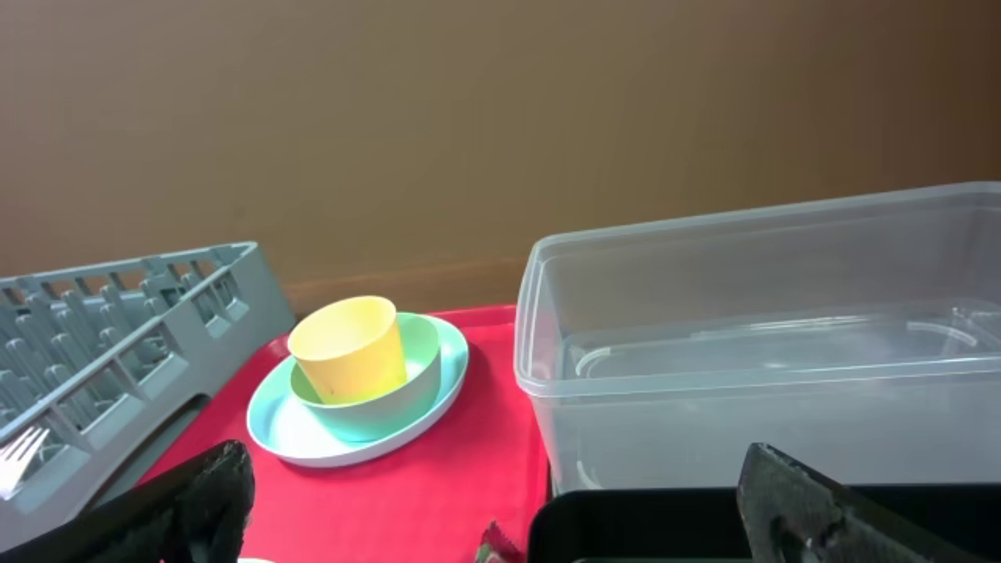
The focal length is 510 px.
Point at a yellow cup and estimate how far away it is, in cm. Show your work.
Location: (346, 344)
Opposite edges: (297, 360), (401, 340)
Size in the image = √((401 - 297)² + (360 - 340)²) = 106 px
True size ≈ 6.9 cm
Distance = focal length × true size / size in the image = 510 × 6.9 / 106 = 33.2 cm
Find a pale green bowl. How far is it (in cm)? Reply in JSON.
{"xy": [363, 421], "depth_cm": 34.6}
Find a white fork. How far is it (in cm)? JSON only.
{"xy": [28, 444], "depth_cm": 31.5}
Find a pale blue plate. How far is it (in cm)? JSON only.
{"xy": [287, 429], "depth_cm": 40.0}
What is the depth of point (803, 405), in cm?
22.0
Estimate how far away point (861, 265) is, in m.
0.369
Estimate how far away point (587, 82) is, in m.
0.540
